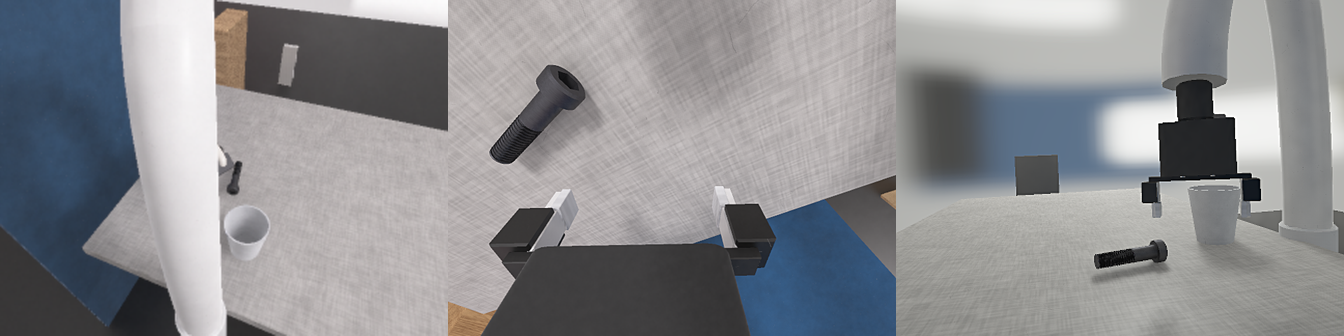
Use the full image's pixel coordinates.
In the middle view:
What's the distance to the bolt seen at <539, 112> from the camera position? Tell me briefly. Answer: In this image, the depth of the bolt seen at <539, 112> is roughly 15.3 cm.
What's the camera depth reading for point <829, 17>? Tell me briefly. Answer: The camera is separated from point <829, 17> by 14.5 cm.
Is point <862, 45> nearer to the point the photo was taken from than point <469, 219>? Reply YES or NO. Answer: YES.
